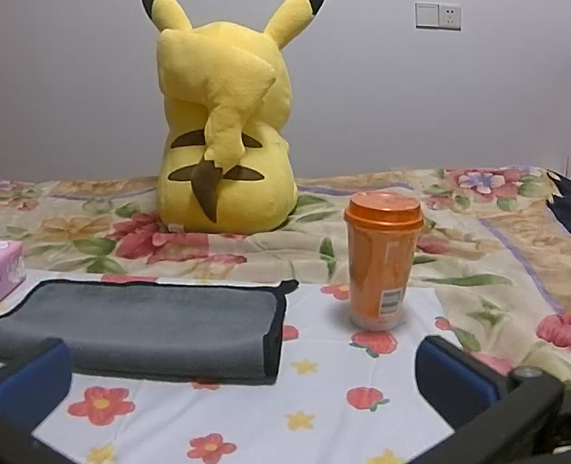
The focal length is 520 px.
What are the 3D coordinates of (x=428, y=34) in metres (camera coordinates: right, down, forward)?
(0.527, -0.709, 1.747)

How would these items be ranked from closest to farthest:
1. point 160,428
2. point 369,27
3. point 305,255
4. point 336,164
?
point 160,428, point 305,255, point 369,27, point 336,164

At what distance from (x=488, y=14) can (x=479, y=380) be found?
1950 mm

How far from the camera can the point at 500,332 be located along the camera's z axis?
562mm

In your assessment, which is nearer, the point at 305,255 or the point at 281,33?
the point at 305,255

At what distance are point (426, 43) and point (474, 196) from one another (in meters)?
0.933

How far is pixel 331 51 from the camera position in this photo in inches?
69.97

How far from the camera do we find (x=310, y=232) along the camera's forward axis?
86.6 centimetres

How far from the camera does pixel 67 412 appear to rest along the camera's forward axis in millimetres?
398

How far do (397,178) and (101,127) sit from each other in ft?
4.010

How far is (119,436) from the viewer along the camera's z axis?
37.6cm

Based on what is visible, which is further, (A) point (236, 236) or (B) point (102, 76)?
(B) point (102, 76)

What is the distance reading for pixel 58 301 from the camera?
1.874ft

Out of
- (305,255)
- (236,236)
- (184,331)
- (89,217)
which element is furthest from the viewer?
(89,217)

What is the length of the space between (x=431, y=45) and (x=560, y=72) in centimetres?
54.5

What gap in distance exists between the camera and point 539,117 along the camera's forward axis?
1.833 m

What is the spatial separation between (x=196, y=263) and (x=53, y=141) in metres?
1.404

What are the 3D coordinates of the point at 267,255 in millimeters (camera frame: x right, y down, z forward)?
(-26, 36, 787)

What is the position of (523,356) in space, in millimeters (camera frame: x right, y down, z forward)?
(259, 135, 513)

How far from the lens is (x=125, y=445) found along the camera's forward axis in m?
0.367

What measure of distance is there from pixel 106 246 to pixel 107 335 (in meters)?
0.350

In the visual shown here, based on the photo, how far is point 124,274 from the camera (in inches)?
28.60

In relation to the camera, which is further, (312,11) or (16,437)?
(312,11)
